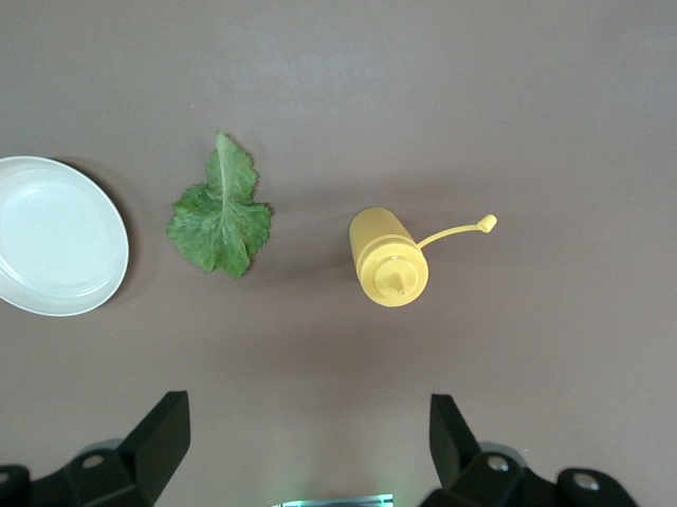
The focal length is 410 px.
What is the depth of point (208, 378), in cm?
57.9
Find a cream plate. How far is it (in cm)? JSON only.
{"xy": [65, 245], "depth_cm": 51.0}
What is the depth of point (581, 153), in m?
0.500
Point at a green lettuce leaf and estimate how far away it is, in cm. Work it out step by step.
Position in the image: (217, 227)
Edge pixels: (195, 263), (252, 169)
Span in pixels = sqrt((252 - 195)^2 + (263 - 169)^2) = 110 px
Physical span: about 14.0 cm
Depth = focal length * physical span / span in pixels = 410 * 14.0 / 110 = 52.2 cm
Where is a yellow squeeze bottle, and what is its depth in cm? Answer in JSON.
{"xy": [391, 264], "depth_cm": 35.6}
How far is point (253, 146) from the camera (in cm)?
48.7
